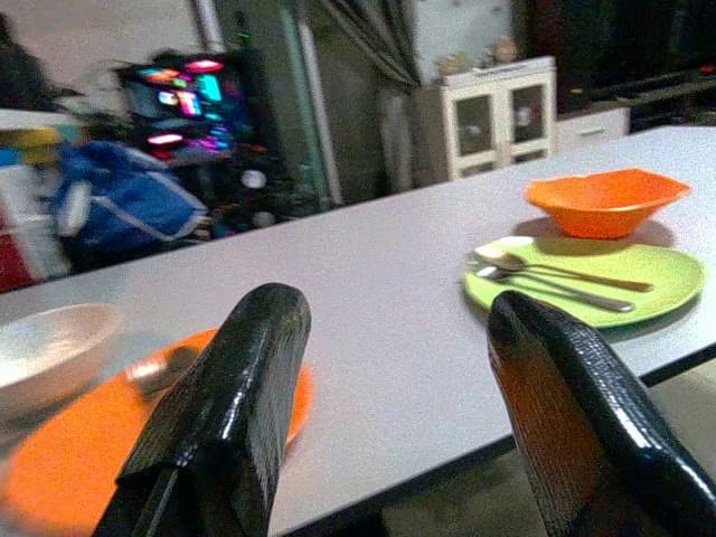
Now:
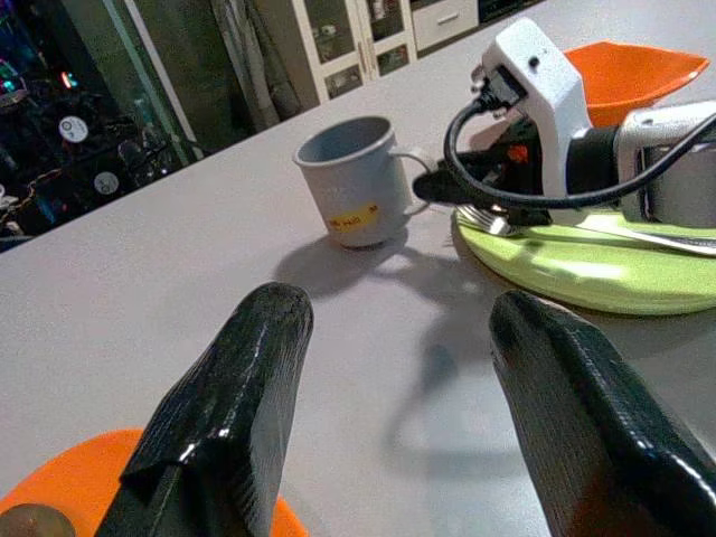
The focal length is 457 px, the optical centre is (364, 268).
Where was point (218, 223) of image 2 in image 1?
[327, 250]
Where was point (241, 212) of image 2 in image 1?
[344, 245]
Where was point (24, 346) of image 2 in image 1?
[193, 295]
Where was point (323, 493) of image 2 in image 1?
[329, 380]
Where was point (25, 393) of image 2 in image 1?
[190, 315]
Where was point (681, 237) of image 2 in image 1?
[621, 298]
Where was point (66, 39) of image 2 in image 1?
[266, 118]
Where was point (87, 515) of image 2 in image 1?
hidden
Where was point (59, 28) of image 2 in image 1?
[264, 111]
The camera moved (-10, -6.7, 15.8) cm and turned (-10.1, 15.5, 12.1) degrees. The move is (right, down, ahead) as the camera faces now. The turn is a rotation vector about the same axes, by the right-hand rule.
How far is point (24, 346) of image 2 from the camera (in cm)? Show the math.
Match in image 1: (193, 295)
Lens distortion: small
Corrected for the turn = (193, 295) rotated by (10.1, -15.5, -12.1) degrees = (36, 267)
Disparity in y = 267 − 346 = -79 px
Pixels from centre = 267 − 268 = -1 px
Depth = (focal length × move down − pixels from centre × move ahead) ÷ disparity = (457 × (-6.7) − (-1) × 15.8) ÷ (-79) = (-3061.9 − (-15.8)) ÷ (-79) = -3046.1 ÷ (-79) = 38.6 cm
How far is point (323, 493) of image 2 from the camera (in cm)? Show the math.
Match in image 1: (329, 380)
Lens distortion: small
Corrected for the turn = (329, 380) rotated by (10.1, -15.5, -12.1) degrees = (219, 319)
Disparity in y = 319 − 493 = -174 px
Pixels from centre = 319 − 268 = 51 px
Depth = (focal length × move down − pixels from centre × move ahead) ÷ disparity = (457 × (-6.7) − 51 × 15.8) ÷ (-174) = (-3061.9 − 805.8) ÷ (-174) = -3867.7 ÷ (-174) = 22.2 cm
